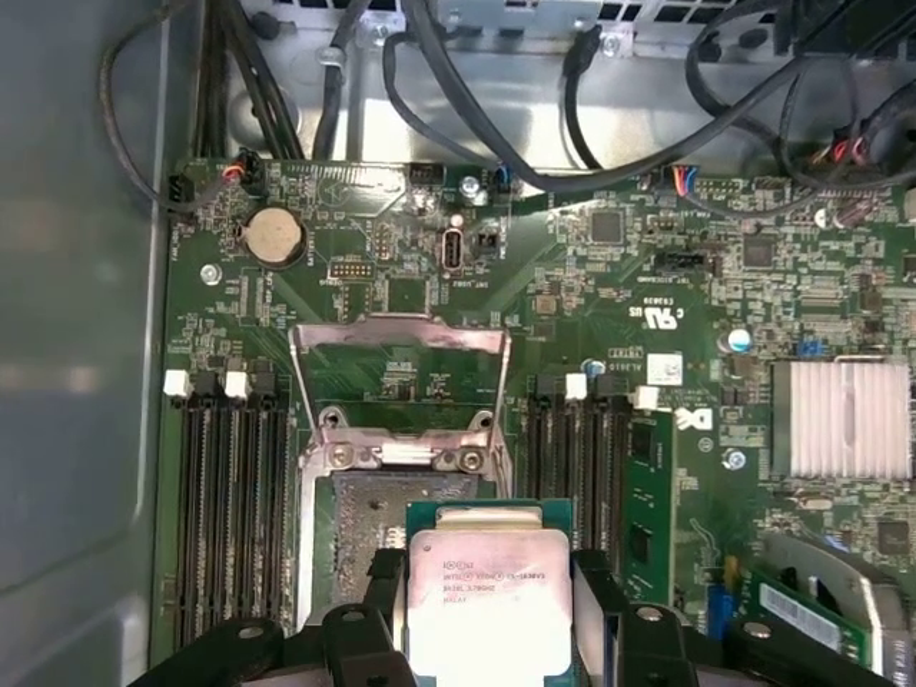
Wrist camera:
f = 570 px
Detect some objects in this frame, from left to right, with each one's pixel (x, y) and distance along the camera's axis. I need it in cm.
- black memory slot: [192, 417]; 20.2 cm
- black memory slot: [211, 515]; 20.2 cm
- black memory slot: [221, 485]; 20.2 cm
- black memory slot: [246, 485]; 20.3 cm
- black cable: [262, 110]; 22.1 cm
- black memory slot: [275, 448]; 20.4 cm
- black cable: [279, 116]; 22.2 cm
- black cable: [324, 139]; 22.4 cm
- black cable: [392, 42]; 21.6 cm
- black cable: [430, 42]; 14.9 cm
- metal CPU socket: [494, 606]; 15.0 cm
- black memory slot: [538, 407]; 20.5 cm
- black cable: [578, 59]; 22.2 cm
- black memory slot: [598, 414]; 20.3 cm
- black memory slot: [620, 408]; 20.1 cm
- black cable: [697, 85]; 20.3 cm
- green expansion card: [699, 387]; 21.0 cm
- silver heatsink: [832, 420]; 20.2 cm

